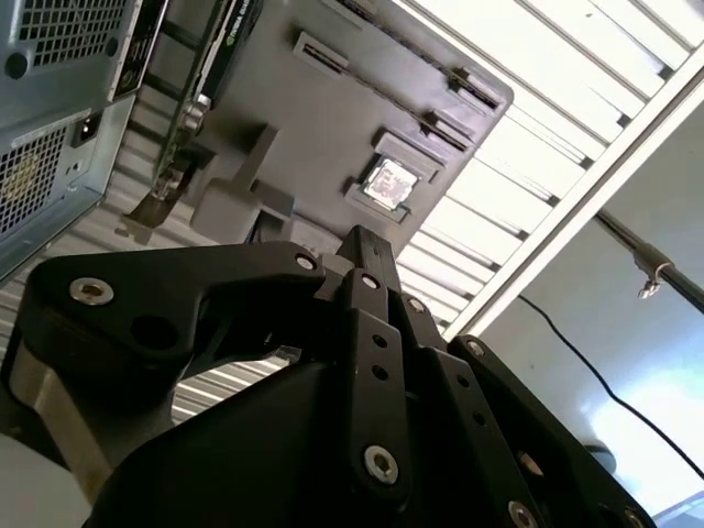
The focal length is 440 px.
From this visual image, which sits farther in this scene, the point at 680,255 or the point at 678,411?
the point at 678,411

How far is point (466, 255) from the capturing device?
40.6cm

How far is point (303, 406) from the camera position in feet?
0.249

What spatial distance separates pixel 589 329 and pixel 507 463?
5.499 feet

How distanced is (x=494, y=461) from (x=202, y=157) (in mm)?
315

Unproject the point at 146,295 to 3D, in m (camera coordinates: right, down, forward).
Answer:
(-0.036, 0.006, 0.075)

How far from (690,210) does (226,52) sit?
143.0cm

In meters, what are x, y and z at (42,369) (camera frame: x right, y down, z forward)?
(-0.049, 0.017, 0.068)

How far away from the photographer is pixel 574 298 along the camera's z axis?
144.6 cm

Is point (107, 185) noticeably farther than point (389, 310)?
Yes

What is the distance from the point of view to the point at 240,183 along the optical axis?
23.3cm

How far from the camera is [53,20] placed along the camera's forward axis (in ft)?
0.594

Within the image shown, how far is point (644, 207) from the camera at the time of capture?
1212 millimetres

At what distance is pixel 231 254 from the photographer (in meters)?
0.099

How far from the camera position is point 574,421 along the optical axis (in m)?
1.812

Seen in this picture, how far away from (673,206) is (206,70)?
1.386 meters

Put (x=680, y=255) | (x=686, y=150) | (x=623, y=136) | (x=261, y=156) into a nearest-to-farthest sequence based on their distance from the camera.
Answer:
(x=261, y=156), (x=623, y=136), (x=686, y=150), (x=680, y=255)

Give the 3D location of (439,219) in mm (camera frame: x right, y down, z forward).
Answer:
(78, -39, 384)

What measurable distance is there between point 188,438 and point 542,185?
14.63 inches

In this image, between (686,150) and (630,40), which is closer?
(630,40)

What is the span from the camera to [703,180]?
117.1 cm

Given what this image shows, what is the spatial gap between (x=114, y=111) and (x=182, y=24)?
81 mm

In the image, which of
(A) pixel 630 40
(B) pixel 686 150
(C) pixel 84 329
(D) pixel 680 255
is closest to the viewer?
(C) pixel 84 329
